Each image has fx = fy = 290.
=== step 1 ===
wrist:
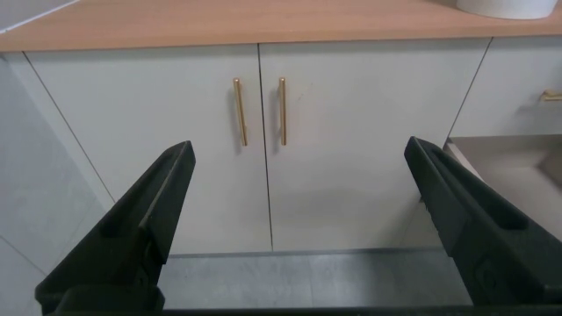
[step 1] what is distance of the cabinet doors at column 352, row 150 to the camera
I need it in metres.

approx. 0.659 m

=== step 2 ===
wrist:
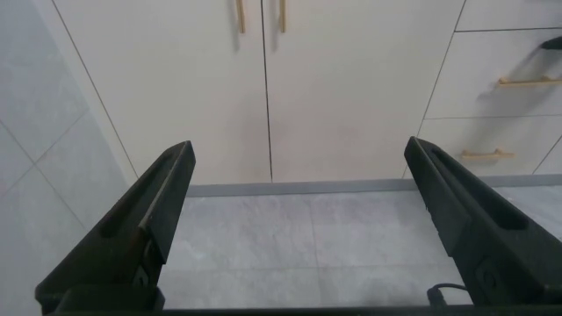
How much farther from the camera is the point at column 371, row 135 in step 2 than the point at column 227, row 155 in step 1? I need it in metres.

0.140 m

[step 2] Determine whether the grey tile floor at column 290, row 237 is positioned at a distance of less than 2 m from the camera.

yes

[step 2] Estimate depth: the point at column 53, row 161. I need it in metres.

approx. 0.590 m

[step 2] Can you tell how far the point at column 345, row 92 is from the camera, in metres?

approx. 0.706 m

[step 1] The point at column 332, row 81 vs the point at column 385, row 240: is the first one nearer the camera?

yes

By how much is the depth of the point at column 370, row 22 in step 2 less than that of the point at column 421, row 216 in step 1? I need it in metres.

0.244 m

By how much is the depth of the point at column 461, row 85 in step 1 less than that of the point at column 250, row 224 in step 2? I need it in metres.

0.363 m

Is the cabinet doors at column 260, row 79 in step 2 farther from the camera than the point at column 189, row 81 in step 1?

yes

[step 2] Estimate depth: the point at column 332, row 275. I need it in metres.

approx. 0.792 m

